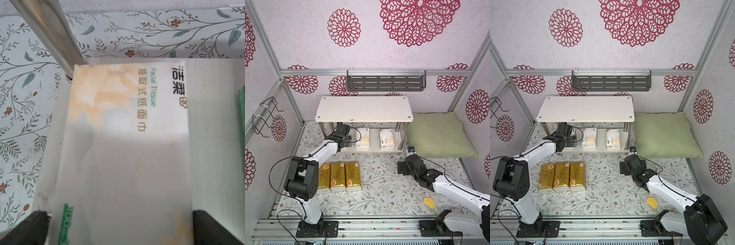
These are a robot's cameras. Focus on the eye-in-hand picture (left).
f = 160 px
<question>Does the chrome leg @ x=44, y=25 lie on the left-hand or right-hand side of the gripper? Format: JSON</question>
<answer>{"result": "left"}</answer>
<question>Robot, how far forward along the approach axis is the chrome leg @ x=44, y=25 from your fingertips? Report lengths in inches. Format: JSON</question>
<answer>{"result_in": 3.3}</answer>
